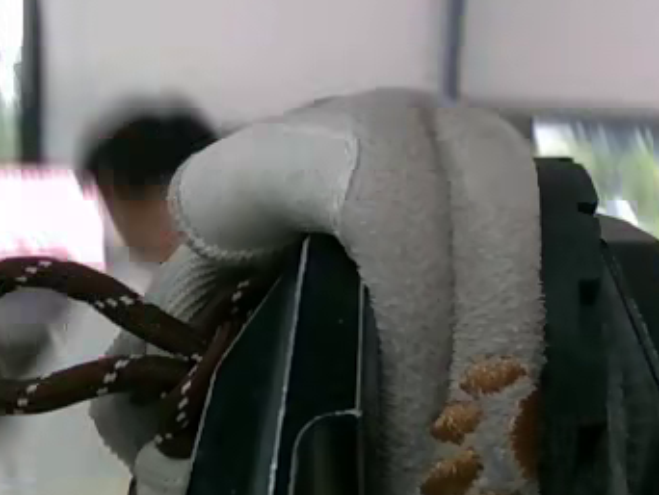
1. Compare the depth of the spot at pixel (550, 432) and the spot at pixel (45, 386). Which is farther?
The spot at pixel (45, 386), by depth.
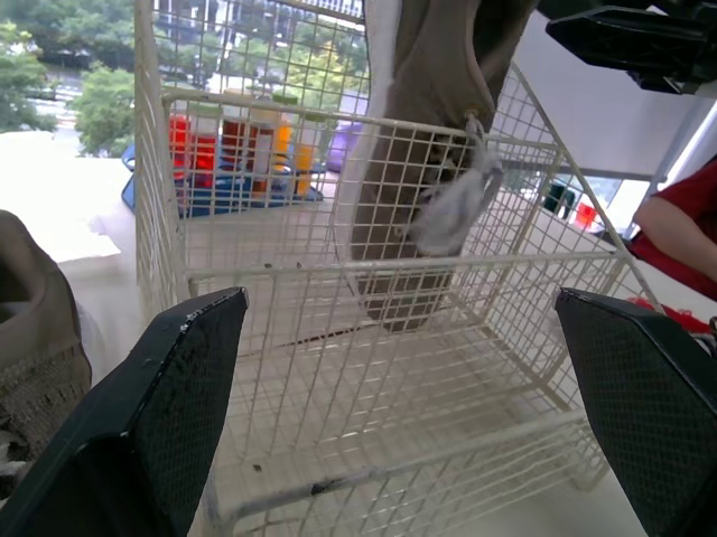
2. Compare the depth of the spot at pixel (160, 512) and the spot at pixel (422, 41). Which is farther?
The spot at pixel (422, 41), by depth.
